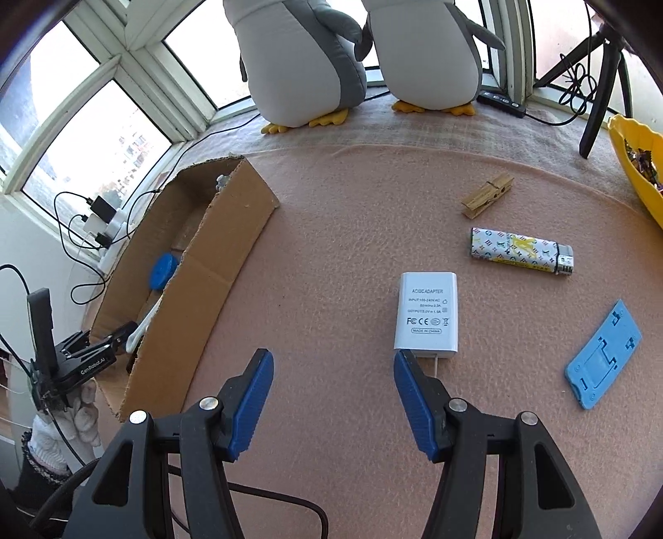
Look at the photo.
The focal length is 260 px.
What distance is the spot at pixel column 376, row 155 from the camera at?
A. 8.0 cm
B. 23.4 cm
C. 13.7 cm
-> B.
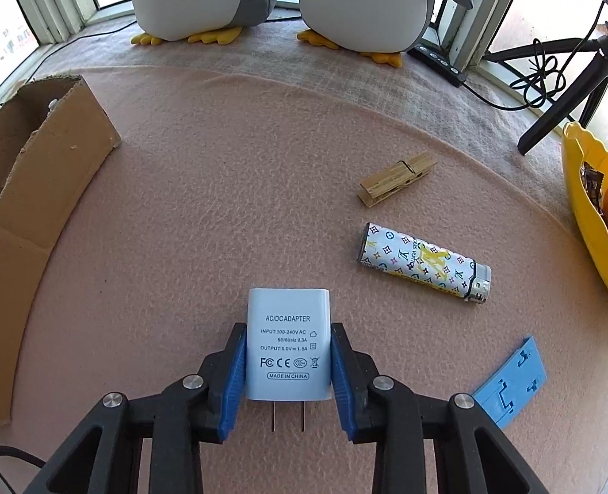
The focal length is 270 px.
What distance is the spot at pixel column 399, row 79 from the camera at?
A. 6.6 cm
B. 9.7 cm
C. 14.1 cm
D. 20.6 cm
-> D.
